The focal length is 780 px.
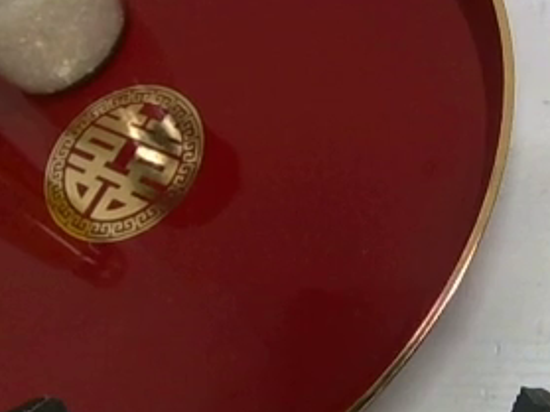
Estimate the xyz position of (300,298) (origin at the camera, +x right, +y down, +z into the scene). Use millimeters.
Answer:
(9, 31, 256)

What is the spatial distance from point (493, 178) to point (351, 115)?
0.239ft

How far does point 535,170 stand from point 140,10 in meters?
0.184

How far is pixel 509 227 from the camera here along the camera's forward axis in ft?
0.811

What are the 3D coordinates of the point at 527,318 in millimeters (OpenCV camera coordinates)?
(77, 34, 231)

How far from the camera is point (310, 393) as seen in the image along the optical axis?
0.238 m

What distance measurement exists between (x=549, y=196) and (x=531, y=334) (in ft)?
0.155

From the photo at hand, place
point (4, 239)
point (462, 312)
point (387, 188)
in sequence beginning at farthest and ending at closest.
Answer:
1. point (4, 239)
2. point (387, 188)
3. point (462, 312)

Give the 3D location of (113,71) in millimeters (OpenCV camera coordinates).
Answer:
(-67, -55, 336)

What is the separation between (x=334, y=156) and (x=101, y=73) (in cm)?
11.7

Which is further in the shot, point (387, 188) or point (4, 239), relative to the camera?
point (4, 239)

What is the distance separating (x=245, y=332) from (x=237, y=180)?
0.060 meters

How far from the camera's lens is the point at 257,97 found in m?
0.303

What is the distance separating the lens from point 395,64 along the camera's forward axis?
28.7 cm

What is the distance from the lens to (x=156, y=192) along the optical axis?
0.977 ft

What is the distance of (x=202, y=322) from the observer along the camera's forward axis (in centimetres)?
26.5

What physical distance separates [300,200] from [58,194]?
0.103m

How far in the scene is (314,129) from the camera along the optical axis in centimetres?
28.7

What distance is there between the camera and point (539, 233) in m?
0.243

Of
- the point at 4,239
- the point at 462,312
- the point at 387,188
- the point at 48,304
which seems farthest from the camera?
the point at 4,239

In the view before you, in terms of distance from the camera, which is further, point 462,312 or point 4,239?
point 4,239

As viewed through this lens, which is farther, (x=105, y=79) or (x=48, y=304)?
(x=105, y=79)

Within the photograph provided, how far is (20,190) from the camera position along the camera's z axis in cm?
32.3
